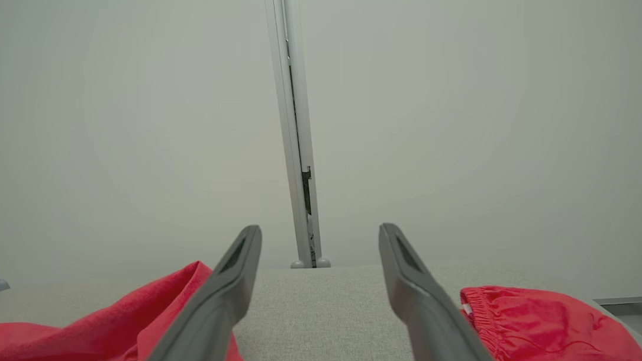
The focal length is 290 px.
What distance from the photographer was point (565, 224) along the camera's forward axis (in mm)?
744

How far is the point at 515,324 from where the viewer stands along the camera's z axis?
0.267 meters

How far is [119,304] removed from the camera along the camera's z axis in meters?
0.253

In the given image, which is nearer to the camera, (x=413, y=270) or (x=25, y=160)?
(x=413, y=270)

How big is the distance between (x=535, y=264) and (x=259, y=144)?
2.600ft

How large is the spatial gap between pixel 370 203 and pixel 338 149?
0.535 ft

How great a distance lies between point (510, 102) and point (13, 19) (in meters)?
1.214

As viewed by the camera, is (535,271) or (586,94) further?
(586,94)

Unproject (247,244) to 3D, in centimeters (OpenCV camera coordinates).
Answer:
(-2.5, 2.2, 9.8)

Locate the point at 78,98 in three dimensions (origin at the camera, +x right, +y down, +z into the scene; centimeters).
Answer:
(-60.7, -20.6, 70.9)

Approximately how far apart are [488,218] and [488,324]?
55.3cm

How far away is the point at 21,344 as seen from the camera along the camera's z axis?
25.1cm

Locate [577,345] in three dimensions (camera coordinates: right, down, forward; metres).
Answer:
(0.205, 0.132, 0.227)

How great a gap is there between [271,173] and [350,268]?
0.350m

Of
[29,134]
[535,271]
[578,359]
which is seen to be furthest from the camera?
[29,134]

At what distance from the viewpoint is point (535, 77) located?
0.666 m

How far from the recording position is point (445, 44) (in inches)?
26.06

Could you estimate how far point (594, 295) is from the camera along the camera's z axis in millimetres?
788

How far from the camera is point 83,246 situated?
0.805m

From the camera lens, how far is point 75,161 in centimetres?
74.6

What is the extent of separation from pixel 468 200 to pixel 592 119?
1.101 ft

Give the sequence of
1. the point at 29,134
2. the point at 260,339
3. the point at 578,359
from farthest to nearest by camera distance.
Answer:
1. the point at 29,134
2. the point at 260,339
3. the point at 578,359

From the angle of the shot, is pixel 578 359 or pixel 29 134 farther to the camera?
pixel 29 134
